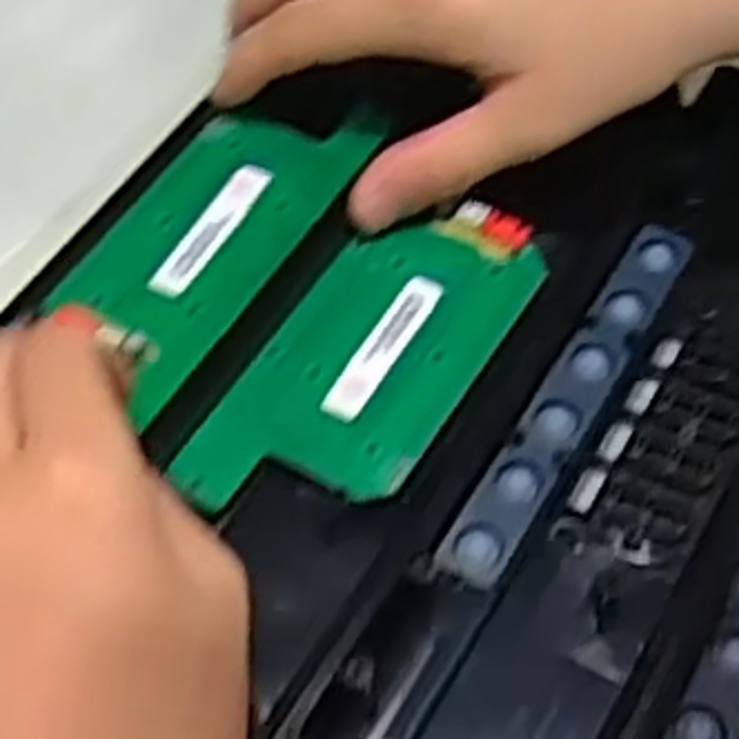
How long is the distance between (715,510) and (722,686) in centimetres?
4.7

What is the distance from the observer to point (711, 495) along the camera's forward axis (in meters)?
0.358

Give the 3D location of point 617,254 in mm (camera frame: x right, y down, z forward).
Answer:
(74, -34, 405)

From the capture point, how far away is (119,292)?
15.34 inches

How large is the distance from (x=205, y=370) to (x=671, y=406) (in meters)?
0.127

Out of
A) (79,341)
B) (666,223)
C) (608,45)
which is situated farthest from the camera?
(666,223)

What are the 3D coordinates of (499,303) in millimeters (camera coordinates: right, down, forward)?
(37, -19, 387)

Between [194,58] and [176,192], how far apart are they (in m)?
0.056

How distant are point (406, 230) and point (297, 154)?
0.147ft

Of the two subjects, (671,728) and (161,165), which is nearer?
(671,728)

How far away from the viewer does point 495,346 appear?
15.00 inches

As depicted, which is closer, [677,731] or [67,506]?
[67,506]

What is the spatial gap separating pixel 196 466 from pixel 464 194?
0.361 feet

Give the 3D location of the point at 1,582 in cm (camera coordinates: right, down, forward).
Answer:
(-6.9, 4.0, 26.1)

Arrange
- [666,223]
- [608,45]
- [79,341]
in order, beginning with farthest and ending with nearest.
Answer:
[666,223], [608,45], [79,341]

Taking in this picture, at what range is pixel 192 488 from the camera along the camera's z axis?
0.358m

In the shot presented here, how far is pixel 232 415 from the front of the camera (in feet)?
1.211

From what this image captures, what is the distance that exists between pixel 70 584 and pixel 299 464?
0.112 m

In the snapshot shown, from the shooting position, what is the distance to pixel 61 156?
0.422 meters

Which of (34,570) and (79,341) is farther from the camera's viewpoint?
(79,341)

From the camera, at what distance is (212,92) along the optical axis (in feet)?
1.383

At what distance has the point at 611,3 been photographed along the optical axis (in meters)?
0.360

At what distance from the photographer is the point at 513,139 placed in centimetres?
38.3
